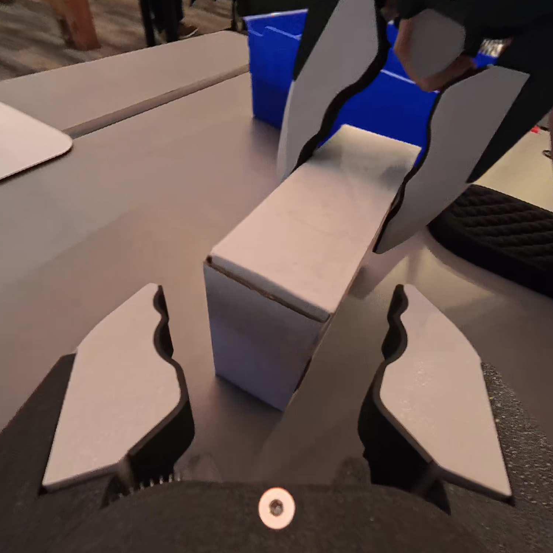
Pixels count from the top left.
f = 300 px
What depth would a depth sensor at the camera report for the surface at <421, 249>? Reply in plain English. Maybe 29.8 centimetres.
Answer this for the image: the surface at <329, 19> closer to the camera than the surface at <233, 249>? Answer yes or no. No.
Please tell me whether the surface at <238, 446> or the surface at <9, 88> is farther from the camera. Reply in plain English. It's the surface at <9, 88>.
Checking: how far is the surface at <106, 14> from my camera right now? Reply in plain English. It's roughly 315.7 centimetres from the lens.
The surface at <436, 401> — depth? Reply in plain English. About 7.0 centimetres.
